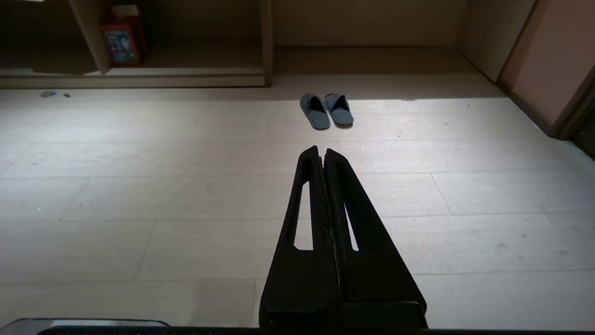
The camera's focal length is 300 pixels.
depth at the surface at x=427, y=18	183.0cm.
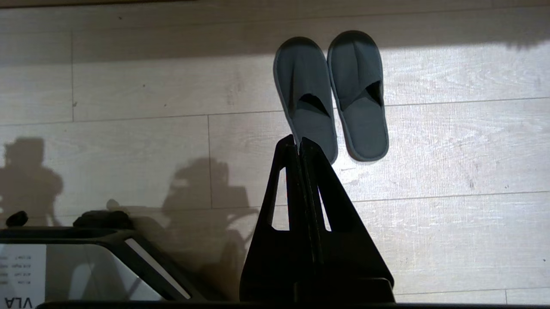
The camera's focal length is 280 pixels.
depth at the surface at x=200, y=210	57.4cm.
